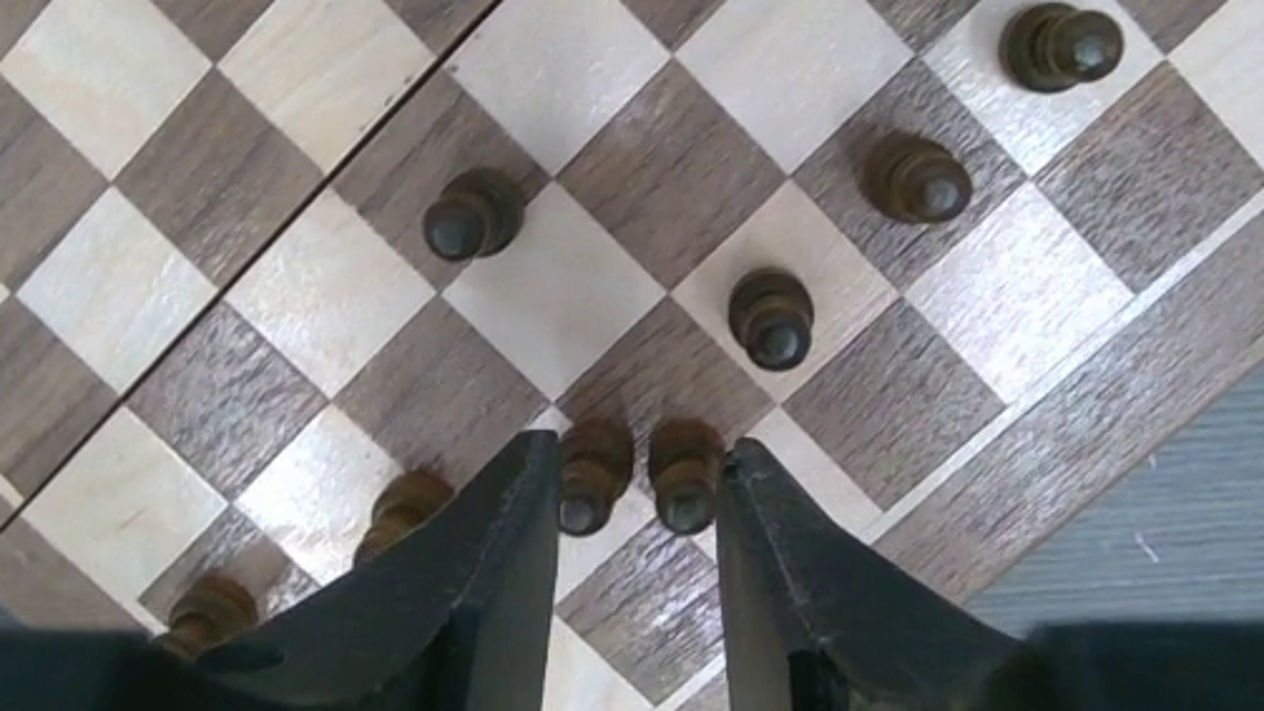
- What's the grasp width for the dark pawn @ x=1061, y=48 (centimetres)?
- 1.4 centimetres
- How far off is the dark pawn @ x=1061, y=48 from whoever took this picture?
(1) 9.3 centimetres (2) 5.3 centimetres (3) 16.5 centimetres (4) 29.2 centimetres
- (3)
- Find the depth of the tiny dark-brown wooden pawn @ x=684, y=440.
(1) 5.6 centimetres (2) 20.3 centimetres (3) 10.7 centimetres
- (2)
